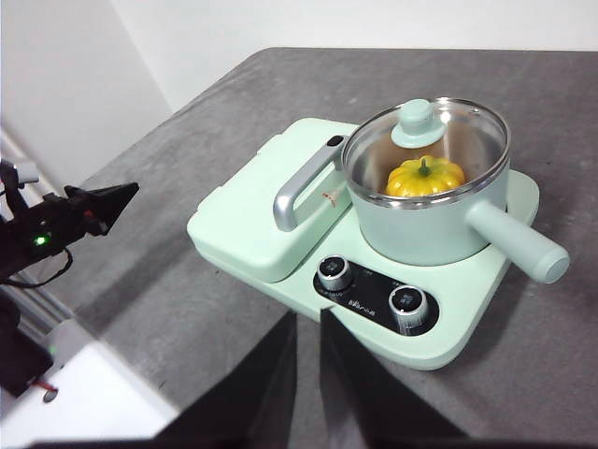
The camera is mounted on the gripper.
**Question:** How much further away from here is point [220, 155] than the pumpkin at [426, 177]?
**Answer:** 14.5 inches

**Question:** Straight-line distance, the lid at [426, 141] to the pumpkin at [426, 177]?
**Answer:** 2.3 inches

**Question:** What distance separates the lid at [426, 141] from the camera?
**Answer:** 15.0 inches

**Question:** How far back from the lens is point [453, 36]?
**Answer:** 31.9 inches

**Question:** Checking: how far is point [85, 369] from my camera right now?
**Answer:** 20.6 inches

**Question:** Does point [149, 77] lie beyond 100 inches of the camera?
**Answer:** No

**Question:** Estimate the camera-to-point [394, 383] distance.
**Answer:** 3.2 inches

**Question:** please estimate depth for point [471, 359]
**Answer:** 15.6 inches

